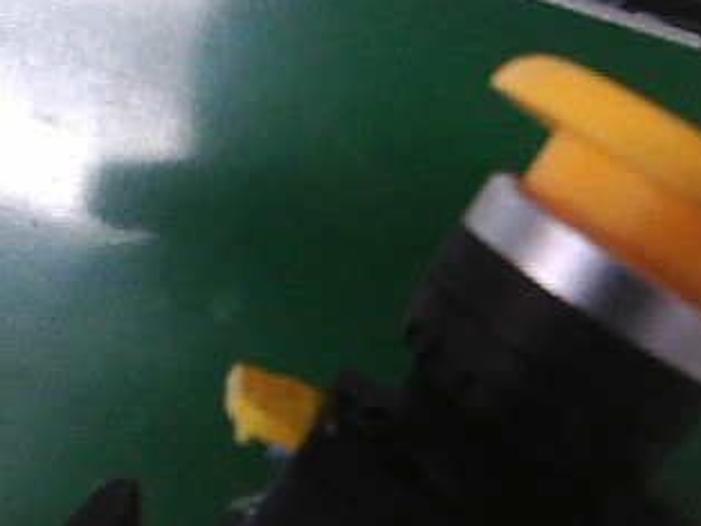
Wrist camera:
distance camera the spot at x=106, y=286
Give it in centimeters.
21.3 cm
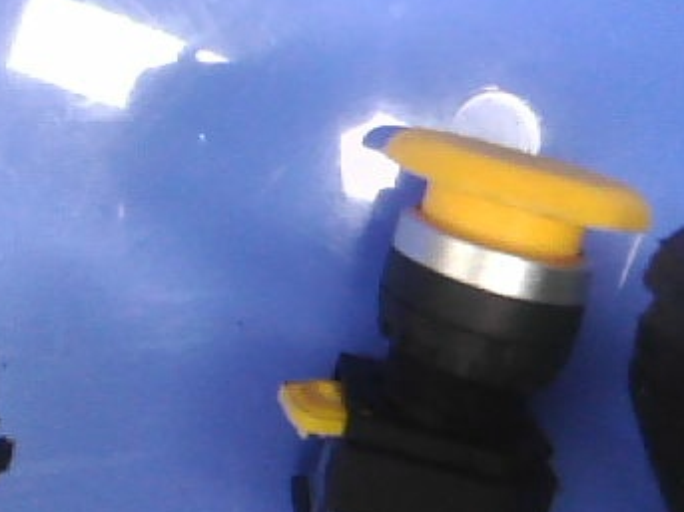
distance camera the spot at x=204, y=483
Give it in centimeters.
16.6 cm
